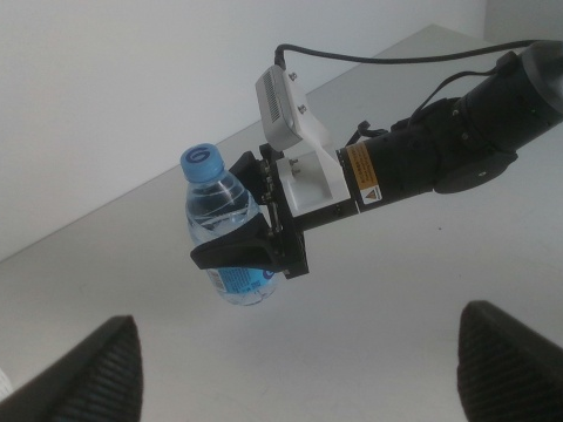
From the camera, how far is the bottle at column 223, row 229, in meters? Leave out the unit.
0.418
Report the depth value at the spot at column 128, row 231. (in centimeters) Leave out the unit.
66.8
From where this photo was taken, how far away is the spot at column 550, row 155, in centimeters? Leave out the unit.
63.2
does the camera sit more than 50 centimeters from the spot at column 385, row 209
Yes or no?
yes
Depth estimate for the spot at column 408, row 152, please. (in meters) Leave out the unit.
0.391
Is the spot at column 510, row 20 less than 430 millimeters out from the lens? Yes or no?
no
